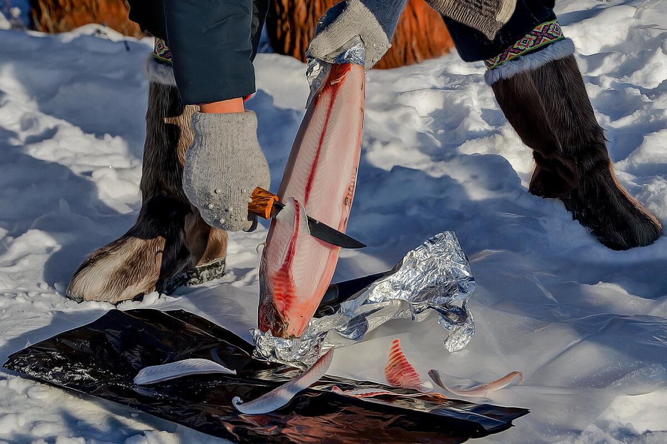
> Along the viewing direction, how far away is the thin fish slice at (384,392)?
119.6cm.
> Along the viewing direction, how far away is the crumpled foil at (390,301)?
135.1cm.
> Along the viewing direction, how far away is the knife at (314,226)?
128.5cm.
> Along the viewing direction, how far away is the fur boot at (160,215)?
160.2cm.
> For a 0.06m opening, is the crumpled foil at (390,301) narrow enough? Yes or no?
No.
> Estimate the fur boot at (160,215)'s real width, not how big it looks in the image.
15.4cm.
